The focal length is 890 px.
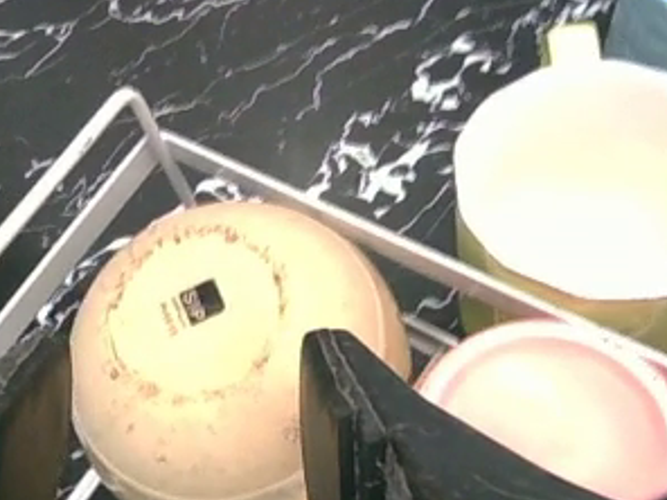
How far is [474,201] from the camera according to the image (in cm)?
25.7

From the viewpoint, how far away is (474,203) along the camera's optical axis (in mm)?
257

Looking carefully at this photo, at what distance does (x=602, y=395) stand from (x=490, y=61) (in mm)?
258

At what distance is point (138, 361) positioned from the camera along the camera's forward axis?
0.23 metres

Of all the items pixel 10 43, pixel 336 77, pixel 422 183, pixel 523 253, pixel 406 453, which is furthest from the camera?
pixel 10 43

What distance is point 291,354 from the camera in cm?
22.4

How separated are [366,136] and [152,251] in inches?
7.48

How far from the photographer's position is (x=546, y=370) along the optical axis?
0.646ft

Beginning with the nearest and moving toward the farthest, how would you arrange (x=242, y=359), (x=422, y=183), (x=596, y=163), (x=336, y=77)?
(x=242, y=359) → (x=596, y=163) → (x=422, y=183) → (x=336, y=77)

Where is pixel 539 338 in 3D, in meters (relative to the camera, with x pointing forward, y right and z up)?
(0.200, 0.045, -0.019)

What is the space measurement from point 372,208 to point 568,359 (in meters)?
0.20

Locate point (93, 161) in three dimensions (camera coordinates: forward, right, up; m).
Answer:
(0.430, -0.119, 0.044)

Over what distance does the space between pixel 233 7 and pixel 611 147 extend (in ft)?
0.82

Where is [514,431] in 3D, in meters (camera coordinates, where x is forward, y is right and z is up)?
(0.191, 0.038, -0.038)

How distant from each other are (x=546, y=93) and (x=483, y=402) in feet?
0.39

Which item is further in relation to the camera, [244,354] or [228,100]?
[228,100]

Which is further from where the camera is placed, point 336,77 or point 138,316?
point 336,77

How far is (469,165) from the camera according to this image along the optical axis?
0.26m

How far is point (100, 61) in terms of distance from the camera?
1.509 feet

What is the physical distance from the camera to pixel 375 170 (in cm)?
40.3

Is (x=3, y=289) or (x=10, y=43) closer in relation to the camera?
(x=3, y=289)

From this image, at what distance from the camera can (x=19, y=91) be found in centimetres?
45.9

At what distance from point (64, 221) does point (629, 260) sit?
0.871 feet
